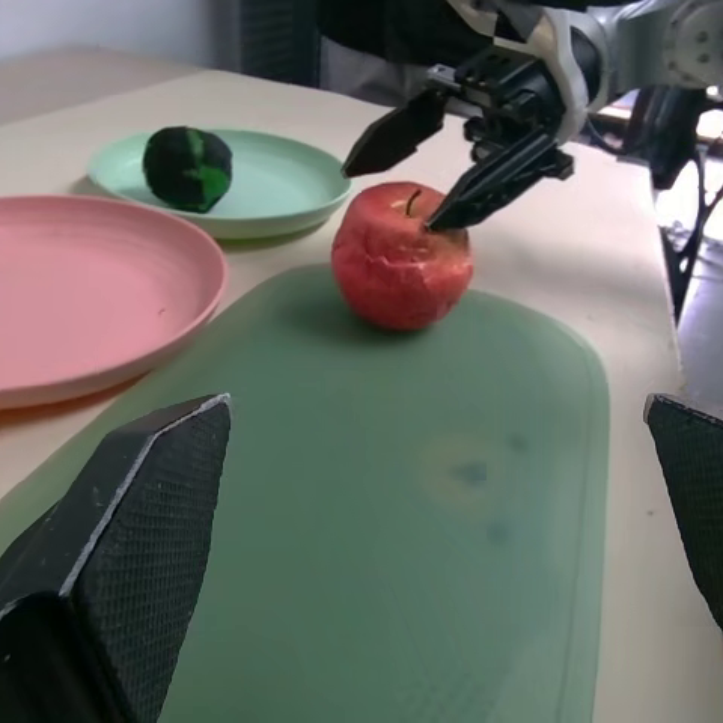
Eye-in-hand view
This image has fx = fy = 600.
Prompt: 6 centimetres wide hole, the apple near (401,256) pass or not
Response: no

